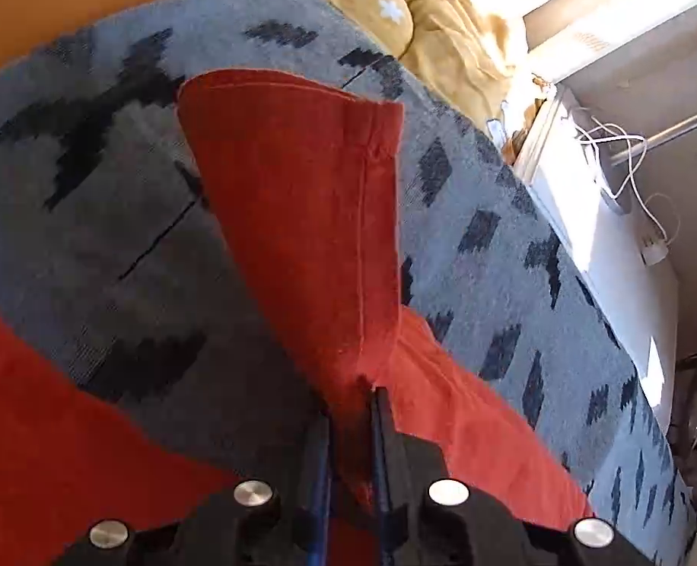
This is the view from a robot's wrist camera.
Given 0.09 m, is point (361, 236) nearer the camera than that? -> no
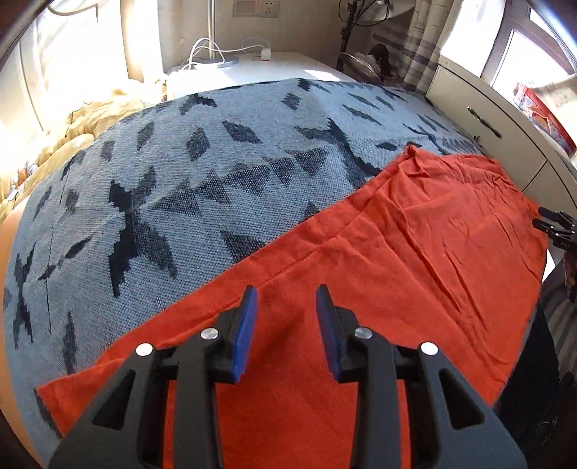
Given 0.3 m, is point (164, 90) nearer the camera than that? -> no
